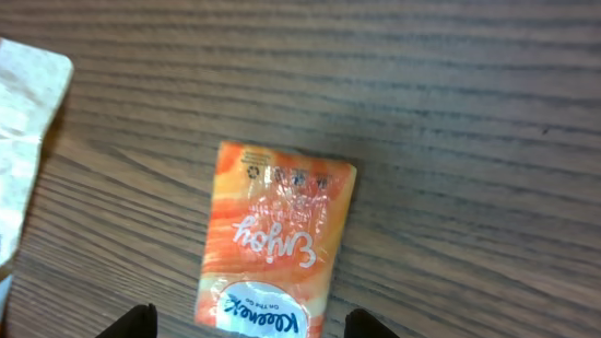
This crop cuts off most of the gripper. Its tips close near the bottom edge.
Prompt: Which way is the orange packet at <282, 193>, left or right of the gripper jaws?
1) left 2) right
Response: 2)

Prompt: In the approach direction, what's the distance between the fingertips and the printed label at <260, 312>?
1) 0.016 metres 2) 0.032 metres
Response: 2)

Prompt: Along the line the hand is pointing, how far ahead of the fingertips does the orange packet lie?
1) 0.045 metres 2) 0.064 metres 3) 0.129 metres 4) 0.091 metres
Response: 1)

Prompt: Could you tell me how far to the left or right the printed label at <260, 312> is from the fingers? In m, please.
Response: Right: 0.003 metres

